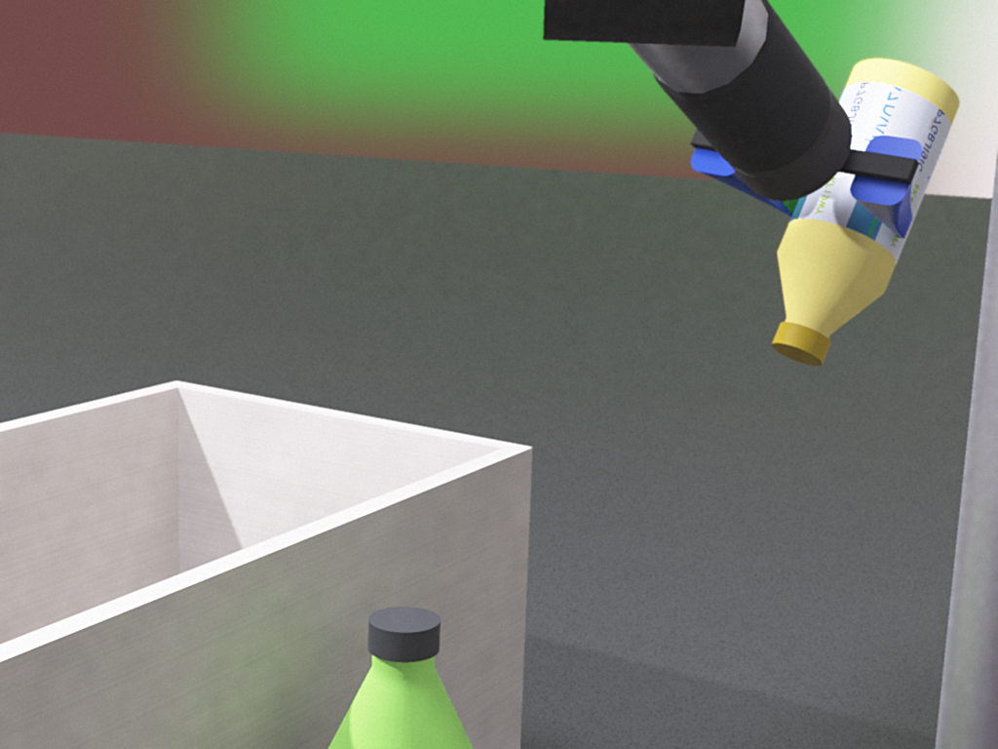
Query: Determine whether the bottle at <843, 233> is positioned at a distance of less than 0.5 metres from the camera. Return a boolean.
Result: false
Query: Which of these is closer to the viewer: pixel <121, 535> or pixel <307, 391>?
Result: Of pixel <307, 391> and pixel <121, 535>, the one nearer the lens is pixel <121, 535>.
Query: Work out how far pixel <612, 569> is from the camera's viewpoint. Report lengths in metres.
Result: The depth of pixel <612, 569> is 1.369 metres.
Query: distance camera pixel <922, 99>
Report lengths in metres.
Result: The camera sees pixel <922, 99> at a depth of 0.898 metres.
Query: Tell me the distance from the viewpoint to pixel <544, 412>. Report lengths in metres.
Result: The distance from the camera to pixel <544, 412> is 1.920 metres.
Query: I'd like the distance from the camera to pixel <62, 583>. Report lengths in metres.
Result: Measured from the camera, pixel <62, 583> is 0.943 metres away.
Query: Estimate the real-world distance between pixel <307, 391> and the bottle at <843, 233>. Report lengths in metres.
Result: The vector from pixel <307, 391> to the bottle at <843, 233> has a length of 1.181 metres.
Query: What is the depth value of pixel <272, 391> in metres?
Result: From the viewpoint of this photo, pixel <272, 391> is 1.975 metres away.
